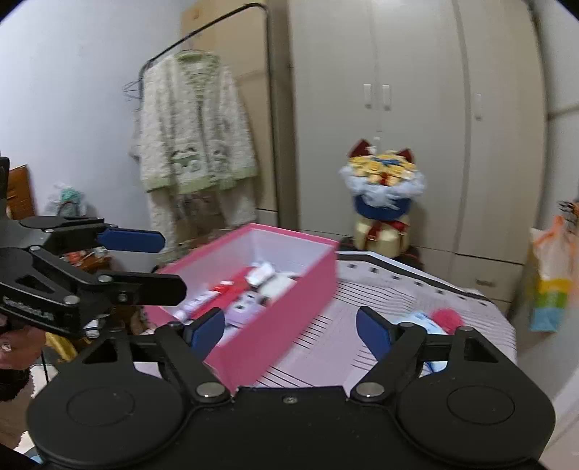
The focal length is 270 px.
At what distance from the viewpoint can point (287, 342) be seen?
387 mm

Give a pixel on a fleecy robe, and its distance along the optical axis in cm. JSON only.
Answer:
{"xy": [195, 123], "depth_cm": 101.3}

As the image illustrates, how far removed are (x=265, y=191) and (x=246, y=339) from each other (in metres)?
1.191

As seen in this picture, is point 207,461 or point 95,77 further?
point 95,77

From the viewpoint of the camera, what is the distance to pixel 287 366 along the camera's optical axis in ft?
1.212

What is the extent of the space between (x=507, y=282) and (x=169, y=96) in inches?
64.62

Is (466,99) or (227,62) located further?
(227,62)

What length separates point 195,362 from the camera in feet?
0.226

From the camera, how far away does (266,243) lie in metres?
0.573

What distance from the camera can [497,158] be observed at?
742 millimetres

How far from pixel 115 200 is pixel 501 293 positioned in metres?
2.109

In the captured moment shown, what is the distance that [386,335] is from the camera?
0.320 feet

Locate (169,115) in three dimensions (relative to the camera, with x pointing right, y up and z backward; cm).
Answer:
(-48.9, 55.5, -91.7)

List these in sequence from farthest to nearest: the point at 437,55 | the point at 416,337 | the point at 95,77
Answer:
the point at 95,77, the point at 437,55, the point at 416,337

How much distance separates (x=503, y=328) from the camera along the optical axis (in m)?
0.381

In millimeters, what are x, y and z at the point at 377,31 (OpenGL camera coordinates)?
(339, 846, -737)

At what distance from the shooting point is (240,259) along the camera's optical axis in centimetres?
56.6

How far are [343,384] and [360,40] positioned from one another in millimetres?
1122
